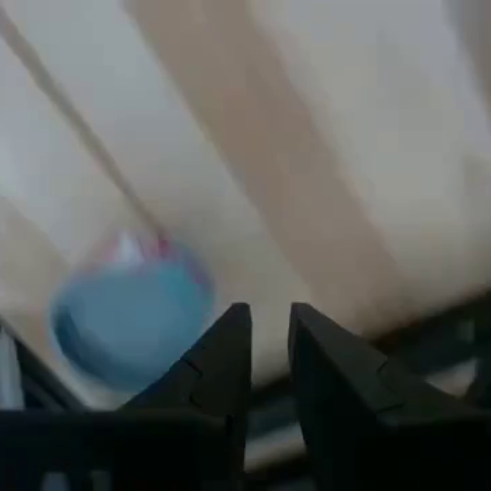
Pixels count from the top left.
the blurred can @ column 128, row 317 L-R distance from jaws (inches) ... 2.5 left
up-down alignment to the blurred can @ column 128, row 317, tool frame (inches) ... 2.3 down
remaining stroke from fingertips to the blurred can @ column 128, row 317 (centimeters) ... 10.7
